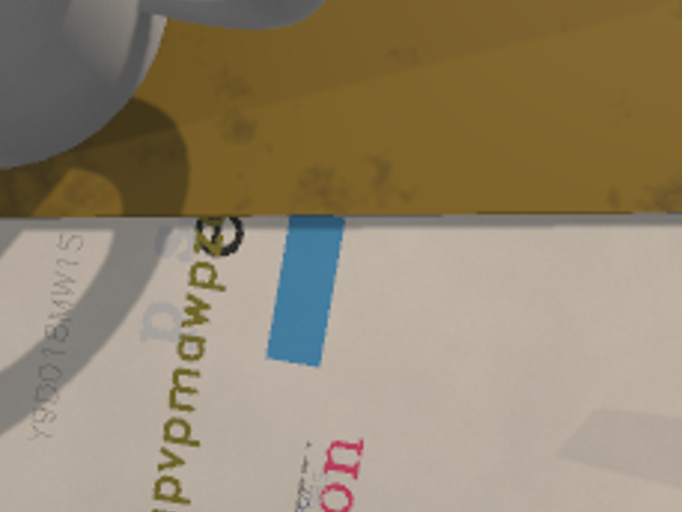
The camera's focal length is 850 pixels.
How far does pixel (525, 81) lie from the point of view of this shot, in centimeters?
That's 19.1 cm.
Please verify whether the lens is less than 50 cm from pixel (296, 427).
Yes
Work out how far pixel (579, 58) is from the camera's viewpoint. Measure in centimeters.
I'd say 19.1 cm.
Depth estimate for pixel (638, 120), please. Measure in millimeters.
Looks like 191 mm.
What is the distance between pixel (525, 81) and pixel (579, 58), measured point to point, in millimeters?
That's roughly 13 mm.
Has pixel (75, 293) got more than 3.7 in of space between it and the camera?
Yes
